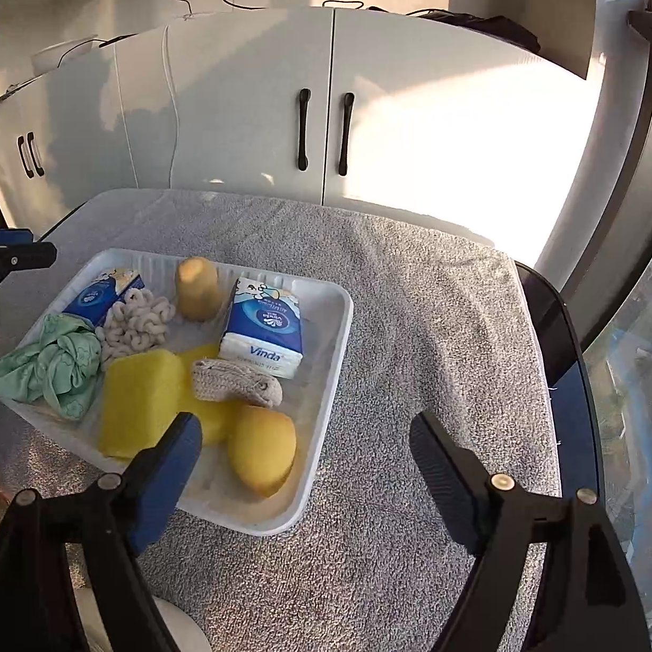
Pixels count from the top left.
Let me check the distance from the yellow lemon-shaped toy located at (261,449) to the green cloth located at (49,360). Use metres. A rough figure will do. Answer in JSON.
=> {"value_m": 0.17}
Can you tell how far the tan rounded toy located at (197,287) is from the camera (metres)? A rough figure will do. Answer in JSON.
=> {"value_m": 0.24}
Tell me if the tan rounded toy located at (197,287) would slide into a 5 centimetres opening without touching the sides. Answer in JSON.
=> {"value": true}
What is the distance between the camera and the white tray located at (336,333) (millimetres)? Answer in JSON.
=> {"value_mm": 239}
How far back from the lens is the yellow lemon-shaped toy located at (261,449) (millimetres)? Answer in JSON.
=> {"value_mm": 168}
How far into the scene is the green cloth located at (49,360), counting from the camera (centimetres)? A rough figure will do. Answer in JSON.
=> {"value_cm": 18}
